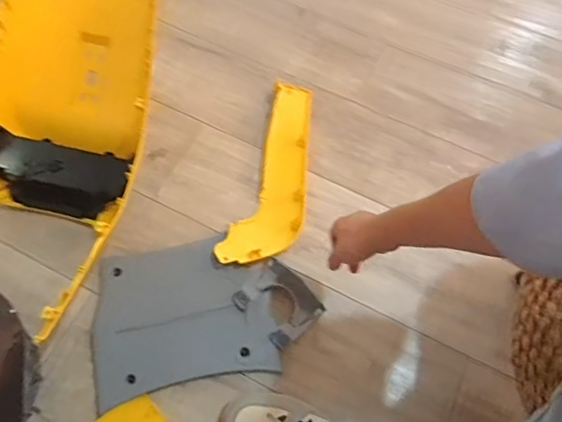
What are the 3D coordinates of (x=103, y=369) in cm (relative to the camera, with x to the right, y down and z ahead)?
(-27.8, 24.7, 78.7)

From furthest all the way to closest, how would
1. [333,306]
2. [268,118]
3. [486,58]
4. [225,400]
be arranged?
[486,58] > [268,118] > [333,306] > [225,400]

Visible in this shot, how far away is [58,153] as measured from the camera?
896mm

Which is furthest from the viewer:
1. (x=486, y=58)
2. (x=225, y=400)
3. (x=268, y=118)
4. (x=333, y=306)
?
(x=486, y=58)

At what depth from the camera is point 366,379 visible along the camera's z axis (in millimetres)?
845

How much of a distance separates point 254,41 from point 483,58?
1.729 feet

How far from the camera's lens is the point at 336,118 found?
41.95 inches

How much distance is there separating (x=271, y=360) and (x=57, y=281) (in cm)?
39.3

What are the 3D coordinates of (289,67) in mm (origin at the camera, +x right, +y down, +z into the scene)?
(18, -318, 1124)

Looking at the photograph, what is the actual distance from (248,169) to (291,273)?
0.231 m

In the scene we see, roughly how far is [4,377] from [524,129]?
1049 mm

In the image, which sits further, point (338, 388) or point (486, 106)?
point (486, 106)

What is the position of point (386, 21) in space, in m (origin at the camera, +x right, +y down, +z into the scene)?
(0.251, -0.454, 1.223)

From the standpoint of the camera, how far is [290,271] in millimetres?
896

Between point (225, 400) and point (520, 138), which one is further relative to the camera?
point (520, 138)

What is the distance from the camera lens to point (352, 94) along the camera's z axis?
3.619 feet

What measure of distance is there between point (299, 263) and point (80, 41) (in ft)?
1.864

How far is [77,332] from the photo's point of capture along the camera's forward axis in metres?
0.823

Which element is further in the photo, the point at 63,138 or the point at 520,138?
the point at 520,138

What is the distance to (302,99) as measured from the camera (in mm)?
1069

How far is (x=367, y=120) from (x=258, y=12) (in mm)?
393

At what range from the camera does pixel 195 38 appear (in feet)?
3.750

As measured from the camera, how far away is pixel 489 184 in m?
0.439
